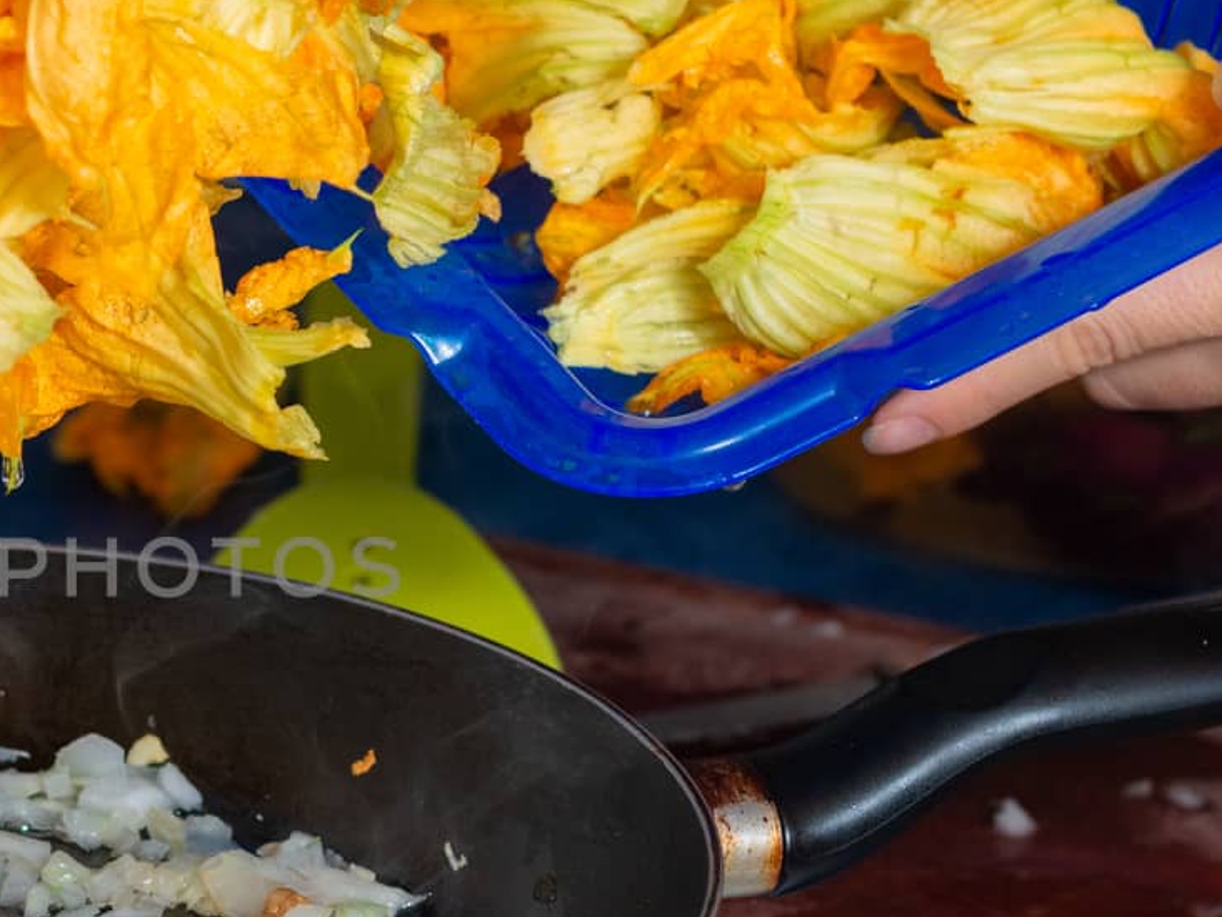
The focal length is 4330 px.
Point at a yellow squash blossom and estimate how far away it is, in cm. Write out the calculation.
Location: (889, 230)
Opposite edges: (716, 295), (1084, 159)
Apparent size = sqrt((1084 - 716)^2 + (295 - 159)^2) = 392 px
Physical size ≈ 6.5 cm
Depth = focal length * physical size / apparent size = 4330 * 6.5 / 392 = 71.8 cm
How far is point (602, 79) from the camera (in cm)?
75.9
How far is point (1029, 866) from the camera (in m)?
0.743
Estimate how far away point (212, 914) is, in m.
0.671
